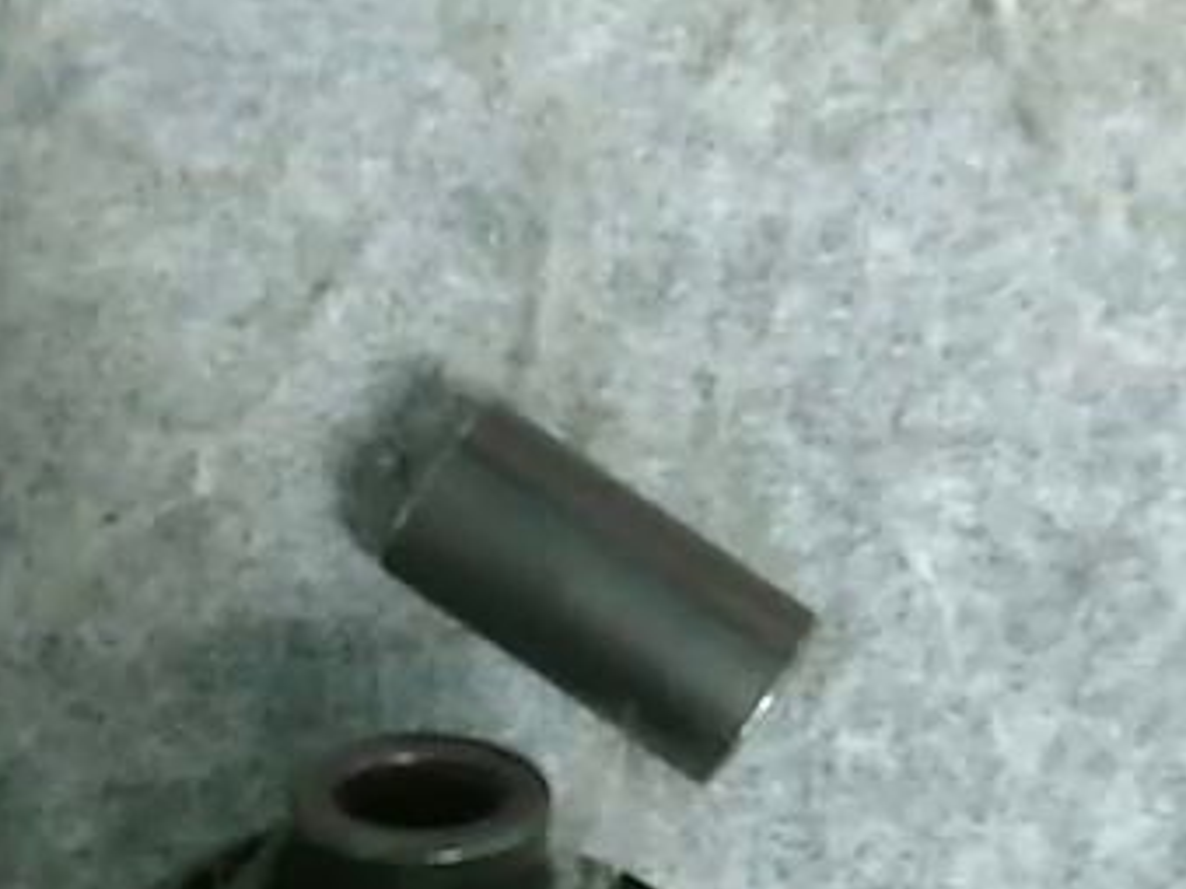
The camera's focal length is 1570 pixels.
Q1. will need to grip the dark matte cylindrical metal sleeve near <558, 565>, how wide is it
A1. 1.6 centimeters.

Q2. What would a ruler say the dark matte cylindrical metal sleeve near <558, 565> is, lengthwise?
A2. 3.3 centimeters.

